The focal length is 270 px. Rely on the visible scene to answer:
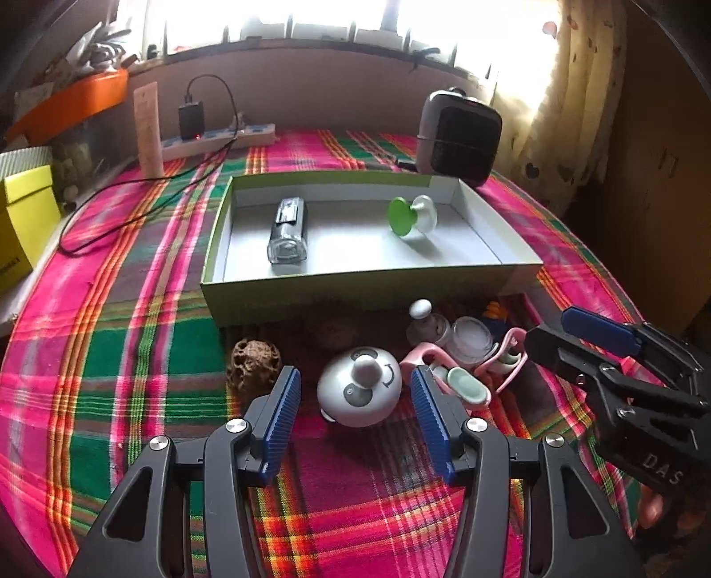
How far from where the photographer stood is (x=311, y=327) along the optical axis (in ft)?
0.453

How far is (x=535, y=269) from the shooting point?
0.184 meters

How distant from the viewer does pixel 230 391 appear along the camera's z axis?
12.5cm

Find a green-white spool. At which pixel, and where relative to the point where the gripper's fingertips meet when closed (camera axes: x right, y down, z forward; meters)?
(410, 216), offset (0.045, -0.104, 0.081)

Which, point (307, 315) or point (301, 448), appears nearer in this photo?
point (301, 448)

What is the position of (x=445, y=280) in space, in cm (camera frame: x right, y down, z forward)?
(5.6, -1.3, 16.3)

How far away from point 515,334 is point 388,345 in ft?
0.274

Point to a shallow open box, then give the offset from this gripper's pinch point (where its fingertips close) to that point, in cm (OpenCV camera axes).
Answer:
[364, 291], offset (0.5, -4.1, 2.2)

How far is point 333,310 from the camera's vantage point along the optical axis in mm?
144

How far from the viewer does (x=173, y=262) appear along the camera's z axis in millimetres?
180

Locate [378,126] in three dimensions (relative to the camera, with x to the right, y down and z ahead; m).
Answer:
(0.056, -0.420, 0.556)

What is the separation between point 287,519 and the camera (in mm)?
88

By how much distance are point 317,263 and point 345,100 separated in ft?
1.703

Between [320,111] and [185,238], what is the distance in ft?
1.562

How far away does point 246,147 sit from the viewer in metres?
0.374

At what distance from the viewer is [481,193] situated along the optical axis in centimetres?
35.8

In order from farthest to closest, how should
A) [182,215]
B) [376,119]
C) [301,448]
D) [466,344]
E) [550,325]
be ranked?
[376,119], [182,215], [550,325], [466,344], [301,448]

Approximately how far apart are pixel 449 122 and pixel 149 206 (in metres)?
0.377

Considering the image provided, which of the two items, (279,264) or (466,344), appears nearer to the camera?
(466,344)
